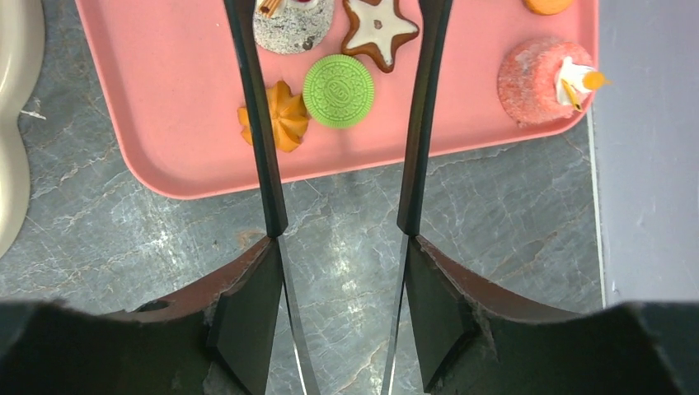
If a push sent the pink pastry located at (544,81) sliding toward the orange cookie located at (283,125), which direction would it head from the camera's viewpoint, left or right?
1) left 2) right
1)
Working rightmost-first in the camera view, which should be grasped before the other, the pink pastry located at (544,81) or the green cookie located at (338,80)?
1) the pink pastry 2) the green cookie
1)
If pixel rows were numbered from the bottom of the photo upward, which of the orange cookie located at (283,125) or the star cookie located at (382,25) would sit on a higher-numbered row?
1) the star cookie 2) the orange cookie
1)
